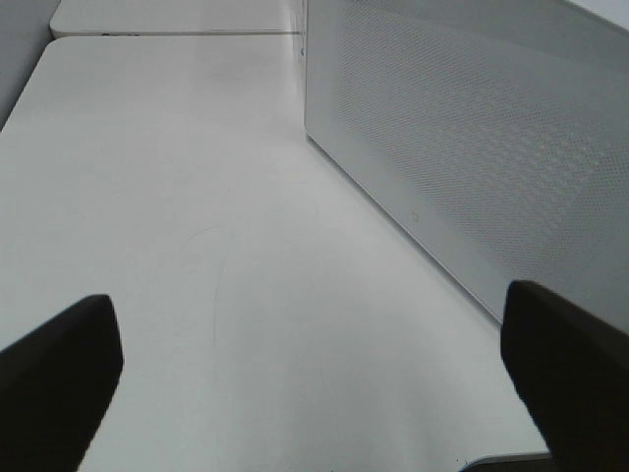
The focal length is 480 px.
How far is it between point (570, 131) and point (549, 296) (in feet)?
0.652

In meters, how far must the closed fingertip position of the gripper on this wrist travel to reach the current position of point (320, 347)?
0.277

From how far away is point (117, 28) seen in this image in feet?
2.322

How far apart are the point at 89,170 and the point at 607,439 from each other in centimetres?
52.5

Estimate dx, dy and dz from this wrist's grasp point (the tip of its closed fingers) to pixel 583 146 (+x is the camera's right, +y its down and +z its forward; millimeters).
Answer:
(149, -70, 150)

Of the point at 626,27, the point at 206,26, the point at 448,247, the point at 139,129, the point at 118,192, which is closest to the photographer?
the point at 626,27

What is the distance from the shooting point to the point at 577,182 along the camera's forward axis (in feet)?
0.929

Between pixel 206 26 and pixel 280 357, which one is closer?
pixel 280 357

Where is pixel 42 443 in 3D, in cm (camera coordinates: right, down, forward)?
(-4.9, 4.2, 8.9)

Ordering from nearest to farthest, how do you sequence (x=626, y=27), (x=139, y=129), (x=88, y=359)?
1. (x=88, y=359)
2. (x=626, y=27)
3. (x=139, y=129)

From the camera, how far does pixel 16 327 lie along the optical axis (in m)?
0.394

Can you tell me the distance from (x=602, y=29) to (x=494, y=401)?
26.1cm

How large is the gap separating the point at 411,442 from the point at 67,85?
0.566 meters

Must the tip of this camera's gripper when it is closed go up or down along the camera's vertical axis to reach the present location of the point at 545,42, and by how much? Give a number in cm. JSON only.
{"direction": "up", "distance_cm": 12.4}

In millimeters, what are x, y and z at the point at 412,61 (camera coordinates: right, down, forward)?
(73, -112, 356)

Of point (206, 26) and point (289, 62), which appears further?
point (206, 26)

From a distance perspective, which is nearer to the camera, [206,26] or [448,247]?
[448,247]

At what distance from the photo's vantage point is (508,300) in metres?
0.120

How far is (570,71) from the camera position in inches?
10.20

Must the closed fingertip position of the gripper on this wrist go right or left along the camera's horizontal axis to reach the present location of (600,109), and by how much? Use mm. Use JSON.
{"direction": "right", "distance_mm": 149}

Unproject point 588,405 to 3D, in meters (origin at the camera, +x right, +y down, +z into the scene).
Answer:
(0.051, 0.035, 0.090)

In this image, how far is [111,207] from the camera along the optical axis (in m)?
0.481

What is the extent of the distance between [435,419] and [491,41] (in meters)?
0.259

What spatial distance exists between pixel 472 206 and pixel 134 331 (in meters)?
0.284

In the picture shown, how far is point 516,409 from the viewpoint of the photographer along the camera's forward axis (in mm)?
360

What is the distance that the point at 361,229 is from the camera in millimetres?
469

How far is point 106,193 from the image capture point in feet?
1.623
